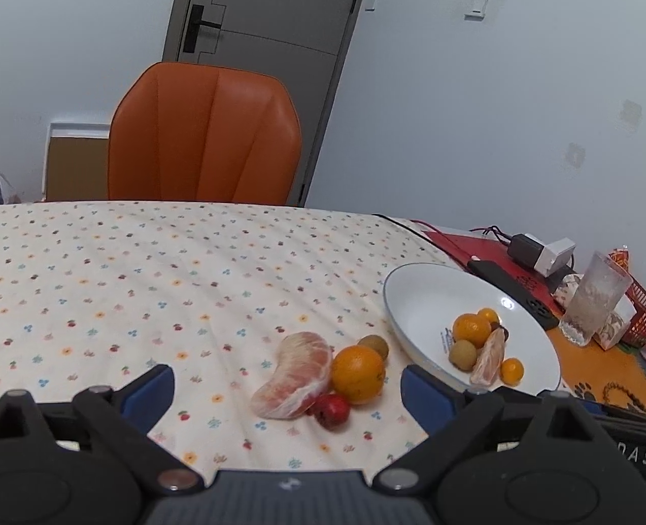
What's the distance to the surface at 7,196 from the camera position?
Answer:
1.213 meters
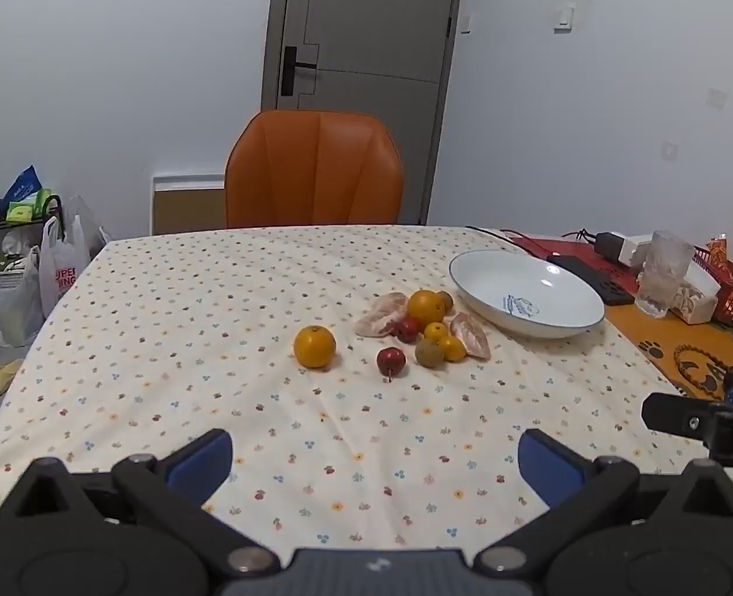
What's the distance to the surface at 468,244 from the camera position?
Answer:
0.737 meters
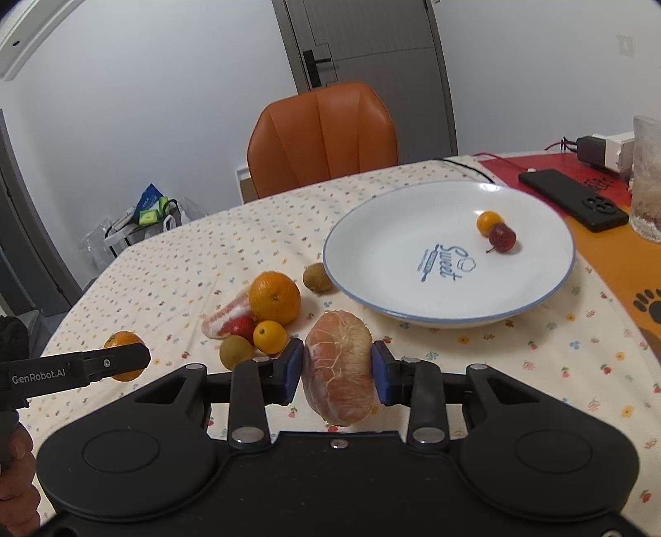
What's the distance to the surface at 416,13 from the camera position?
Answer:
1.283 meters
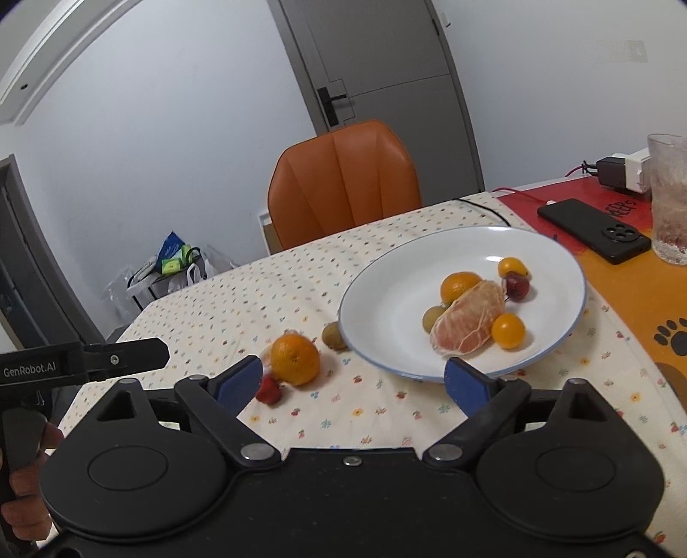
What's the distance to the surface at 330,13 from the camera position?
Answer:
1.336 meters
